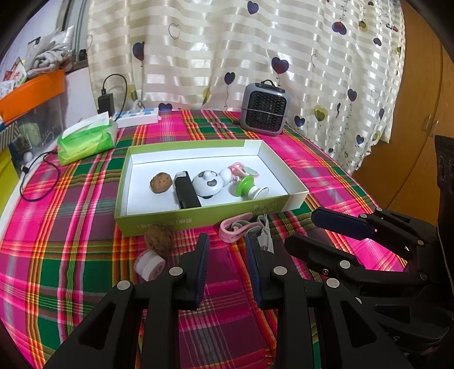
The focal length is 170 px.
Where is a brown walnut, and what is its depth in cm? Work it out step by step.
Pixel: (161, 182)
Endpoints: (155, 175), (166, 191)
Size in the image = sqrt((166 - 155)^2 + (191 - 175)^2) = 19 px
Real size ≈ 2.5 cm
Distance = focal length * real size / size in the image = 170 * 2.5 / 19 = 22.4 cm
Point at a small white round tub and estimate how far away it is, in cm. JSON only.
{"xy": [148, 265], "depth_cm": 12.9}
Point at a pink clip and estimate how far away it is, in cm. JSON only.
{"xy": [241, 170], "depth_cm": 25.8}
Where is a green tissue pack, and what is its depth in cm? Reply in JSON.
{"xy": [85, 142], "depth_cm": 25.1}
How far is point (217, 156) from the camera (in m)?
0.311
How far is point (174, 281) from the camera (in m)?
0.070
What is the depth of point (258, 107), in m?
0.391
